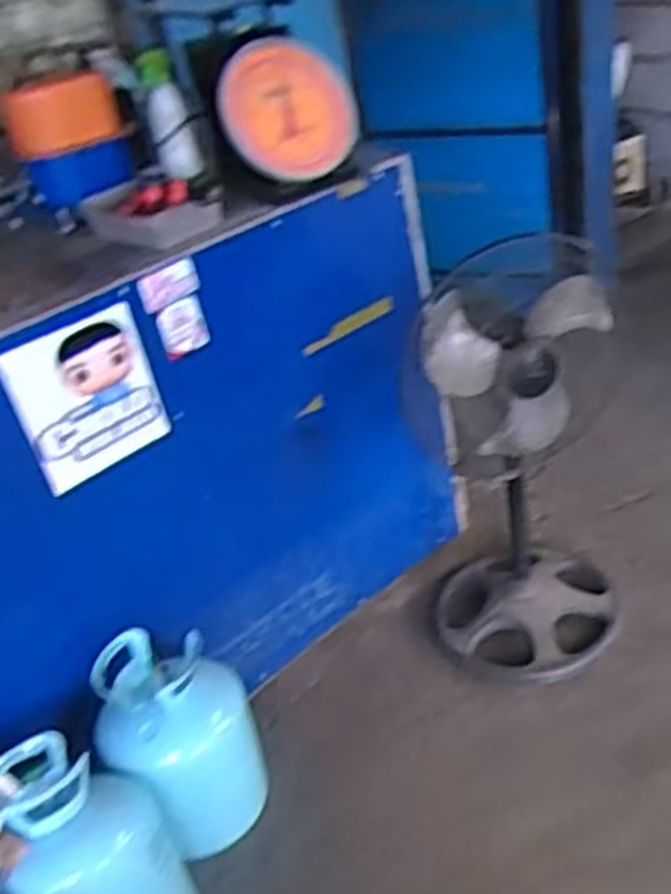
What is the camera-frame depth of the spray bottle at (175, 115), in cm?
172.5
